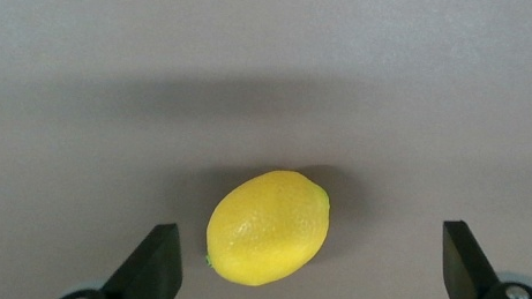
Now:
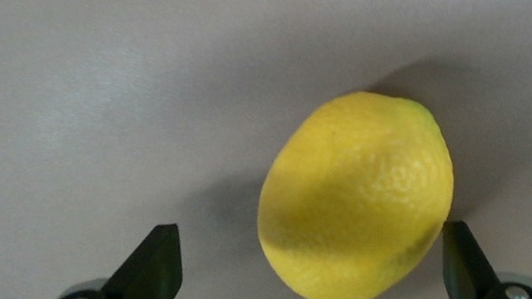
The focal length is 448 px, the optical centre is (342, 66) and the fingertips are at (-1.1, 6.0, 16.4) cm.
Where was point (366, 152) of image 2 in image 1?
[294, 207]
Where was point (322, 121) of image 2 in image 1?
[274, 182]
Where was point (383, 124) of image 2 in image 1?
[306, 195]
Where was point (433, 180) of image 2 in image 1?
[318, 233]
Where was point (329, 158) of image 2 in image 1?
[273, 203]
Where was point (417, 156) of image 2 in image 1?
[315, 218]
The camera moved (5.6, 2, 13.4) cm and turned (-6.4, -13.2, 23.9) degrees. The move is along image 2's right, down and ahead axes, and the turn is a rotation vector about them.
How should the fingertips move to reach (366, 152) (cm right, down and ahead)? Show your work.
Match in image 1: (294, 207)
Lens distortion: small
Without the rotation = (294, 207) rotated by (6.4, 13.2, -23.9) degrees = (445, 143)
Parallax in x = 445 − 366 = 79 px
Pixels from centre = 445 − 342 = 103 px
Depth = (focal length × move right − pixels from centre × move ahead) / parallax = (448 × 5.6 − 103 × 13.4) / 79 = (2508.8 − 1380.2) / 79 = 1128.6 / 79 = 14.3 cm
Right of the camera = (x − centre x) × depth / focal length = (366 − 342) × 14.3 / 448 = 0.8 cm
Down from the camera = (y − centre y) × depth / focal length = (152 − 66) × 14.3 / 448 = 2.7 cm
From the fingertips = (right, down, depth) − fingertips = (0.8, 2.7, 14.3) − (-1.1, 6.0, 16.4) = (1.9, -3.3, -2.1) cm
If I closed now, would that point be between the fingertips? no
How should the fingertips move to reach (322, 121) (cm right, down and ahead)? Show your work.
Match in image 1: (274, 182)
Lens distortion: small
Without the rotation = (274, 182) rotated by (6.4, 13.2, -23.9) degrees = (417, 127)
Parallax in x = 417 − 322 = 95 px
Pixels from centre = 417 − 342 = 75 px
Depth = (focal length × move right − pixels from centre × move ahead) / parallax = (448 × 5.6 − 75 × 13.4) / 95 = (2508.8 − 1005) / 95 = 1503.8 / 95 = 15.8 cm
Right of the camera = (x − centre x) × depth / focal length = (322 − 342) × 15.8 / 448 = -0.7 cm
Down from the camera = (y − centre y) × depth / focal length = (121 − 66) × 15.8 / 448 = 1.9 cm
From the fingertips = (right, down, depth) − fingertips = (-0.7, 1.9, 15.8) − (-1.1, 6.0, 16.4) = (0.4, -4.1, -0.6) cm
If I closed now, would that point be between the fingertips? no
